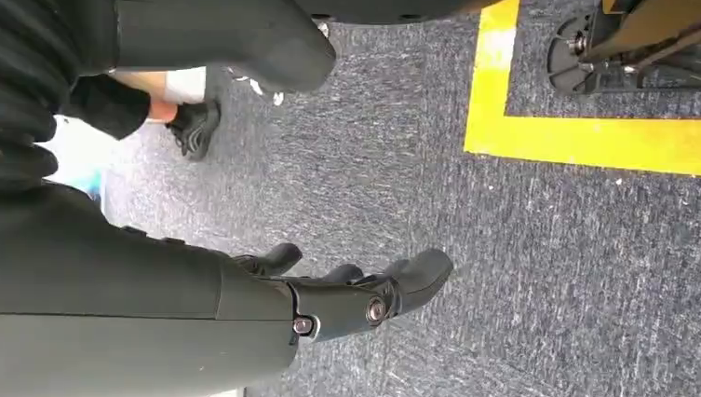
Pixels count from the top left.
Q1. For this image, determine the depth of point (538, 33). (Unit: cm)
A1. 55.7 cm or so.

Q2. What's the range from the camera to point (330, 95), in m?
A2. Approximately 0.848 m.

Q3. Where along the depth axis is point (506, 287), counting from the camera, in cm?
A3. Its depth is about 61.3 cm.

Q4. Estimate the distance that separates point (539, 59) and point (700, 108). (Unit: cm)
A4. Best guess: 19.0 cm.

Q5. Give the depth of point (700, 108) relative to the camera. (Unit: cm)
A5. 44.9 cm from the camera.

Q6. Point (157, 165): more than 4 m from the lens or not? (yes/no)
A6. No.

